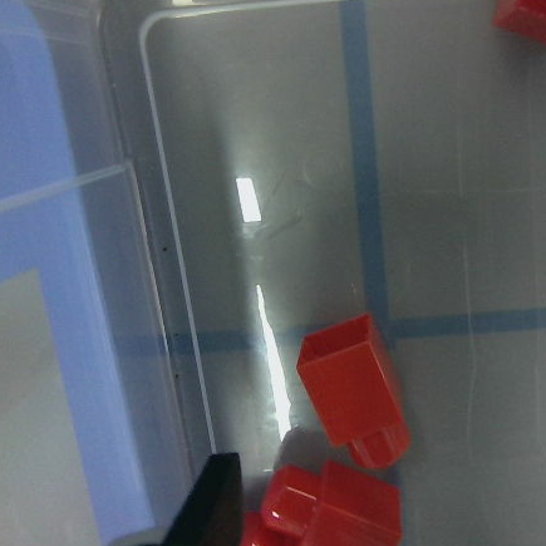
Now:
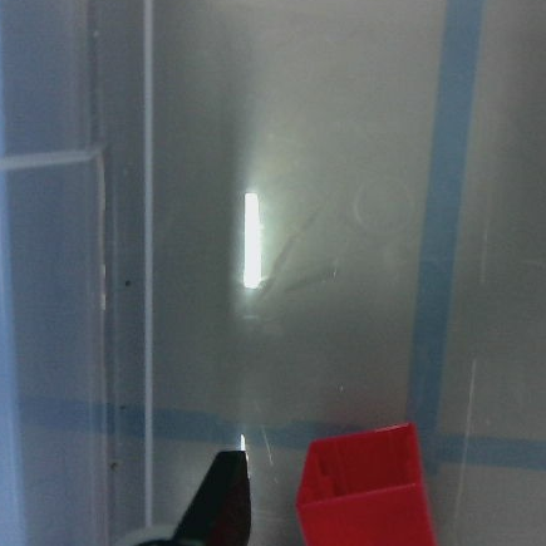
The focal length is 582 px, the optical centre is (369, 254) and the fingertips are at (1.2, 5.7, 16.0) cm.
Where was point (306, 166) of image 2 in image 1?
[268, 151]
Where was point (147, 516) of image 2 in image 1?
[205, 408]
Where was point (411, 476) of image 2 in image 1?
[364, 338]
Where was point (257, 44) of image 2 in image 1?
[221, 75]
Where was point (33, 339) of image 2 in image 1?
[113, 295]
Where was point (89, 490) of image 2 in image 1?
[164, 394]
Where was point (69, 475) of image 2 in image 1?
[150, 384]
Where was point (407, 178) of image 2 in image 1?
[336, 149]
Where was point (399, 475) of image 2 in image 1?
[358, 339]
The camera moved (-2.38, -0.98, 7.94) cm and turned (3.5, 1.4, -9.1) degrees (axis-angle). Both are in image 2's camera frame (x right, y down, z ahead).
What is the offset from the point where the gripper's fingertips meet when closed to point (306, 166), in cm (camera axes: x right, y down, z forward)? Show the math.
Same point in image 1: (268, 151)
Lens distortion: small
Without the rotation = (268, 151) rotated by (-3.5, -1.4, 9.1) degrees = (269, 171)
Parallax in x = 269 - 306 = -37 px
Pixels from centre = 269 - 369 = -100 px
Depth = (focal length * move right - pixels from centre * move ahead) / parallax = (582 * (-2.38) - (-100) * 7.94) / (-37) = (-1385.16 - (-794)) / (-37) = -591.16 / (-37) = 16.0 cm
Right of the camera = (x - centre x) * depth / focal length = (306 - 369) * 16.0 / 582 = -1.7 cm
Down from the camera = (y - centre y) * depth / focal length = (166 - 254) * 16.0 / 582 = -2.4 cm
From the fingertips = (right, down, depth) - fingertips = (-1.7, -2.4, 16.0) - (1.2, 5.7, 16.0) = (-2.9, -8.1, 0.0) cm
Would the fingertips close on that exact spot? no
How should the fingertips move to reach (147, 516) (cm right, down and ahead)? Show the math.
Same point in image 1: (205, 408)
Lens distortion: small
Without the rotation = (205, 408) rotated by (-3.5, -1.4, 9.1) degrees = (161, 418)
Parallax in y = 418 - 516 = -98 px
Pixels from centre = 418 - 254 = 164 px
Depth = (focal length * move down - pixels from centre * move ahead) / parallax = (582 * (-0.98) - 164 * 7.94) / (-98) = (-570.36 - 1302.16) / (-98) = -1872.52 / (-98) = 19.1 cm
Right of the camera = (x - centre x) * depth / focal length = (147 - 369) * 19.1 / 582 = -7.3 cm
Down from the camera = (y - centre y) * depth / focal length = (516 - 254) * 19.1 / 582 = 8.6 cm
From the fingertips = (right, down, depth) - fingertips = (-7.3, 8.6, 19.1) - (1.2, 5.7, 16.0) = (-8.5, 2.9, 3.1) cm
Would the fingertips close on that exact spot? no
